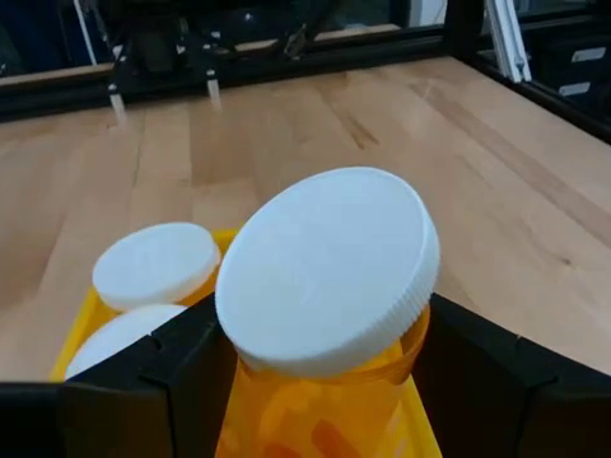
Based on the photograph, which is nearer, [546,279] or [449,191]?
[546,279]

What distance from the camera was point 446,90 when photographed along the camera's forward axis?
17.01 inches

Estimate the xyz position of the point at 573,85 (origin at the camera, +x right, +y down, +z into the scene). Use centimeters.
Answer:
(35.4, -19.0, 56.4)

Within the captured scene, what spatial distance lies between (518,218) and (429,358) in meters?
0.207

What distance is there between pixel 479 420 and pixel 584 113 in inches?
15.22

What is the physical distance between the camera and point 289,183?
1.008 ft

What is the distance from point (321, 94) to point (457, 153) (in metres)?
0.171

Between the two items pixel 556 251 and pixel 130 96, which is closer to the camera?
pixel 556 251

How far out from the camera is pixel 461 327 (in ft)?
0.266

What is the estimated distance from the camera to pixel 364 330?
6.5cm

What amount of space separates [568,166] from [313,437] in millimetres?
307

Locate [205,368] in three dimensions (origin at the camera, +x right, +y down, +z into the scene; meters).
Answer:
(-0.017, 0.023, 0.067)

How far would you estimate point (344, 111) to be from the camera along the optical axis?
1.328ft

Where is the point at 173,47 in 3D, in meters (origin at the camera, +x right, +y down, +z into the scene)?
(-0.144, -0.197, 0.442)

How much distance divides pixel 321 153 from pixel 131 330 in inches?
10.07

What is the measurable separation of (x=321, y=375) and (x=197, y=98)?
432 mm

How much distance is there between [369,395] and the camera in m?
0.078

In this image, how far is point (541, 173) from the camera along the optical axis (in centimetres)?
30.3

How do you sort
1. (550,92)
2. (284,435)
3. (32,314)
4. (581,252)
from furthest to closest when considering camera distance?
(550,92) > (581,252) > (32,314) > (284,435)

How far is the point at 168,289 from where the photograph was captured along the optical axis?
0.136m

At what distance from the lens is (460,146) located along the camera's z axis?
33.9cm

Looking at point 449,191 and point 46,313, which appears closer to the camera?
point 46,313

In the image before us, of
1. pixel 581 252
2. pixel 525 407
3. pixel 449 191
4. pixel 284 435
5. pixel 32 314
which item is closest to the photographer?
pixel 525 407
